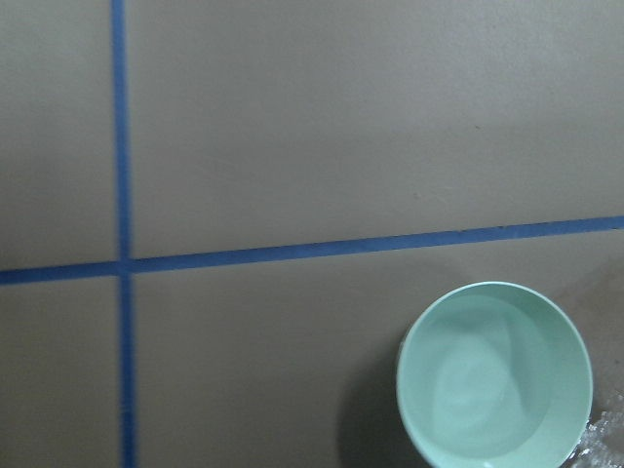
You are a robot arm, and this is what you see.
Depth estimate for the spot at (313, 177), please. Answer in centimetres.
Answer: 32.1
What's the camera depth reading for the spot at (373, 343)? Answer in centimetres.
Answer: 31.0
The spot at (319, 156) is how far from the spot at (154, 314)? Answer in centimetres.
Answer: 15.6
What's the depth of the spot at (319, 156) in this frame? Answer in centimetres.
Answer: 32.4
How far away does the spot at (367, 118) sit from the point where this was shot? Answer in centimetres.
Answer: 33.0
is the camera less than 20 centimetres away from the spot at (154, 126)
Write 1 for yes and 0 for no.
Answer: 0
